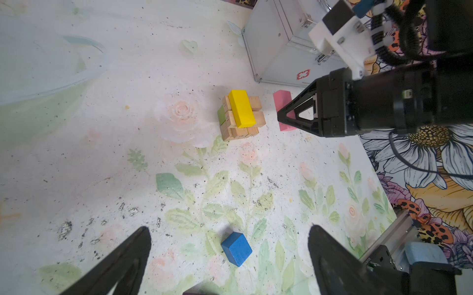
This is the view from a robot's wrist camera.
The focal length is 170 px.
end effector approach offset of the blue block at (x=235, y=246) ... 9.2 centimeters
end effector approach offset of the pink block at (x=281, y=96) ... 20.7 centimeters
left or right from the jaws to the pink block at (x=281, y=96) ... Right
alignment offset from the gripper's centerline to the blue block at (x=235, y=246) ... 0.9 centimeters right; 15.0 centimeters down
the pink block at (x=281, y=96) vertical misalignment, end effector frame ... 2.9 centimeters up
